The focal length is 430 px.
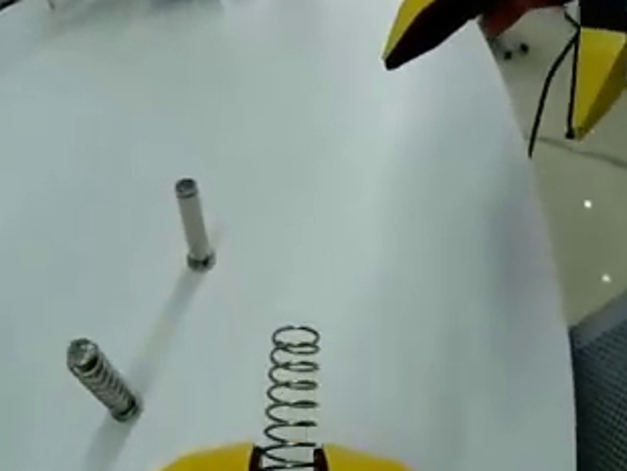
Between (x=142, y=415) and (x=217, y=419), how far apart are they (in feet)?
0.12

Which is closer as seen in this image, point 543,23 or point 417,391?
point 417,391

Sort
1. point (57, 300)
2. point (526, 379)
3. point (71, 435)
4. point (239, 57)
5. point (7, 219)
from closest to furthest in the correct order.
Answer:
1. point (71, 435)
2. point (526, 379)
3. point (57, 300)
4. point (7, 219)
5. point (239, 57)

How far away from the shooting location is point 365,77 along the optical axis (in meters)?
0.43

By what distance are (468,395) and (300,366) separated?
0.09m

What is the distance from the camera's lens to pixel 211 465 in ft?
0.29

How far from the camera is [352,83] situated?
0.42 meters

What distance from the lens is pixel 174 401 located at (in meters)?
0.19

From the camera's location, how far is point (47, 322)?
21.2 cm

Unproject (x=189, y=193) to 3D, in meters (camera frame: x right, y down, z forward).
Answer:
(-0.062, -0.021, 0.207)

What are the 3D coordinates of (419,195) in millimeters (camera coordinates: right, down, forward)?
(76, -29, 301)

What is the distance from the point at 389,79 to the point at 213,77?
0.19 m

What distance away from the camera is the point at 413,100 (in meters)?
0.40

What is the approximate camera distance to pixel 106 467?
160mm

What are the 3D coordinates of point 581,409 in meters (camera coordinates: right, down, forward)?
(0.156, 0.098, 0.197)

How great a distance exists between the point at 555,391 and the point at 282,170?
235 millimetres

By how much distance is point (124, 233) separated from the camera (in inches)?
10.38

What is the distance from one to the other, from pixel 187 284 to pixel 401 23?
18.4cm

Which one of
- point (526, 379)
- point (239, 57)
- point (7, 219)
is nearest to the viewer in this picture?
point (526, 379)

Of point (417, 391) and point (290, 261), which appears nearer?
point (417, 391)

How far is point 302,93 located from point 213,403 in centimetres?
30.5

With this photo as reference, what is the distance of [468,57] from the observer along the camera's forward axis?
505 millimetres

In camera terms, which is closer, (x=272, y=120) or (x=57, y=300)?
(x=57, y=300)
